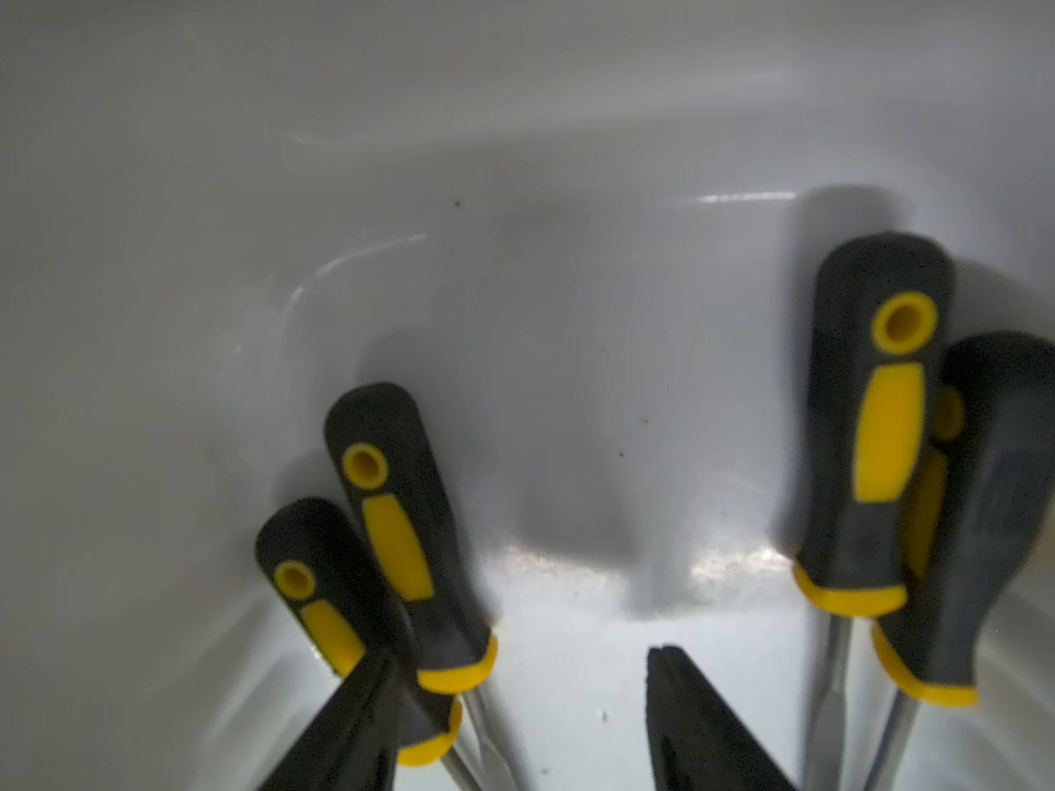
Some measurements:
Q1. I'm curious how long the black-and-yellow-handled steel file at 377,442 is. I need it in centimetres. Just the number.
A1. 6.0

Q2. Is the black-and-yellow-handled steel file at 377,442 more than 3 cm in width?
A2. No.

